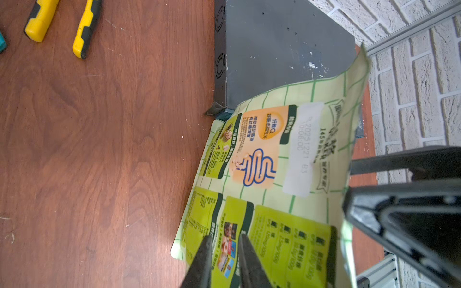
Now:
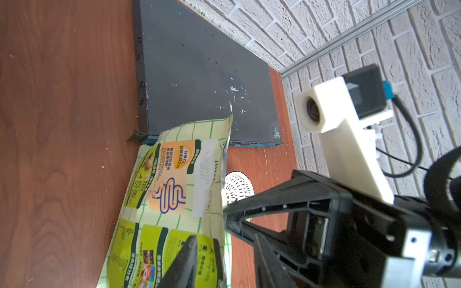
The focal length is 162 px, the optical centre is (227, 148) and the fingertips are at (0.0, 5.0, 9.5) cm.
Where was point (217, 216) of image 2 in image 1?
[337, 194]
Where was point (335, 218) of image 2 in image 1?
out of view
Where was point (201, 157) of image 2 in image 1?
[301, 125]
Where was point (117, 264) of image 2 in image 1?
[196, 230]
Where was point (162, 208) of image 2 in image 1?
[246, 180]
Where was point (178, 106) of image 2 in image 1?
[255, 81]
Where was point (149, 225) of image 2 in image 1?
[233, 197]
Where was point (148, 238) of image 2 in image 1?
[232, 210]
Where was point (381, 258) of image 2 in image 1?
out of view
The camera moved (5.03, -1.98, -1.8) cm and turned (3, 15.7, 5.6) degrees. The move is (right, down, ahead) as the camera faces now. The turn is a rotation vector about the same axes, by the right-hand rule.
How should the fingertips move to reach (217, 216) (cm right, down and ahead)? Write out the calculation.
Match in image 1: (337, 194)
Lens distortion: small
Without the rotation = (337, 194) rotated by (-3, -15.7, -5.6) degrees = (286, 189)
Disparity in x = 286 - 217 = 69 px
Pixels from centre = 286 - 227 = 59 px
Depth = (focal length * move right - pixels from centre * move ahead) / disparity = (162 * 5.03 - 59 * (-1.8)) / 69 = (814.86 - (-106.2)) / 69 = 921.06 / 69 = 13.3 cm
Right of the camera ~ -0.8 cm
Down from the camera ~ 5.2 cm
Offset = (right, down, depth) - fingertips = (-0.8, 5.2, 13.3) - (0.0, 5.0, 9.5) = (-0.8, 0.2, 3.8) cm
Would the fingertips close on that exact spot? no
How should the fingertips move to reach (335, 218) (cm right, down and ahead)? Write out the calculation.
Match in image 1: out of view, so can't triangulate
Depth ~ 11.0 cm
Right of the camera ~ 7.4 cm
Down from the camera ~ 4.5 cm
Offset = (right, down, depth) - fingertips = (7.4, 4.5, 11.0) - (0.0, 5.0, 9.5) = (7.4, -0.5, 1.5) cm
Would the fingertips close on that exact spot? no
